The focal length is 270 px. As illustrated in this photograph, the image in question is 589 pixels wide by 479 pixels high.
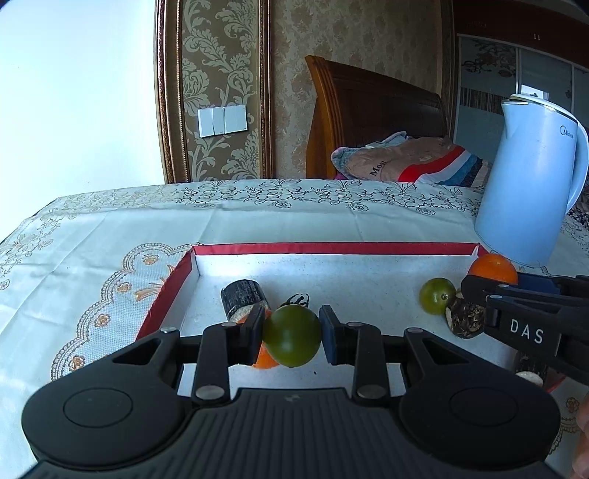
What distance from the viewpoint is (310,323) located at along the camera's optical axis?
13.5 cm

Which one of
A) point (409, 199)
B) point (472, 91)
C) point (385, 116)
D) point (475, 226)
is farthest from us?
point (472, 91)

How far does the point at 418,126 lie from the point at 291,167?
1.17 meters

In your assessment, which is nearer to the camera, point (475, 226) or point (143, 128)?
point (475, 226)

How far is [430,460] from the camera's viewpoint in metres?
0.04

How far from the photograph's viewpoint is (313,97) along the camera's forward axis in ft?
3.61

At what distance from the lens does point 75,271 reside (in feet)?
0.89

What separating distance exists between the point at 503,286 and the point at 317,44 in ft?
4.11

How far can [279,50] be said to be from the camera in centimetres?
87.9

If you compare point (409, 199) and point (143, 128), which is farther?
point (143, 128)

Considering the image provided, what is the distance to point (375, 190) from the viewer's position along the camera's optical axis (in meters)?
0.50

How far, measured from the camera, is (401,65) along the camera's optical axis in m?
1.50

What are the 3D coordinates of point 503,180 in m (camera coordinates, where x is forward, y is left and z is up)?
(0.298, -0.299, 0.091)

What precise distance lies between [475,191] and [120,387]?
0.70 metres

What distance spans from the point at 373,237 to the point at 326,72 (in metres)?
0.97

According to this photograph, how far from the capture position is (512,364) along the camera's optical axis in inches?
6.42

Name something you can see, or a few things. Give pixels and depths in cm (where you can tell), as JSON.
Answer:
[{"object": "wooden headboard", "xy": [368, 122], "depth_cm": 123.6}, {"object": "orange", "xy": [263, 359]}, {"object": "light blue kettle", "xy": [530, 181]}, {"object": "red-rimmed white tray", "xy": [331, 248], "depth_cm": 26.8}, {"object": "patterned tablecloth", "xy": [110, 236], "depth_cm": 34.5}, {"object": "green citrus fruit", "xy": [293, 341], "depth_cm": 12.9}]

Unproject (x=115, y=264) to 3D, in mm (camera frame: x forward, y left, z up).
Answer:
(286, 215, -24)
